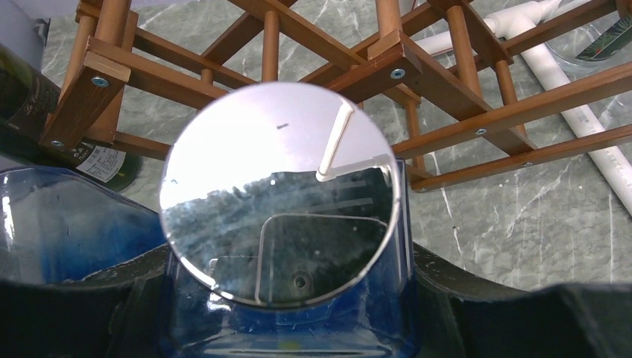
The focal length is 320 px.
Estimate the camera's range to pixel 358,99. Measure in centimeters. 18.7cm
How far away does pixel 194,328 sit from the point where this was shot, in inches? 3.2in
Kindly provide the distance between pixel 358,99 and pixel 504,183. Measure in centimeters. 28.2cm
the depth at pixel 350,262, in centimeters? 7.6cm
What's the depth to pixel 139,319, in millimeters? 64mm
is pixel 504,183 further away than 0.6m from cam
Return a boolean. false
